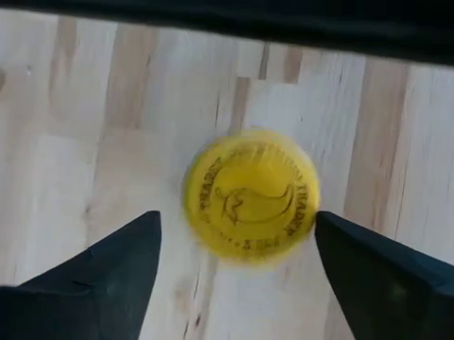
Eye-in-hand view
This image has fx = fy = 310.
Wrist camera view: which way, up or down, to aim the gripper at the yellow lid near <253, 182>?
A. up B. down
A.
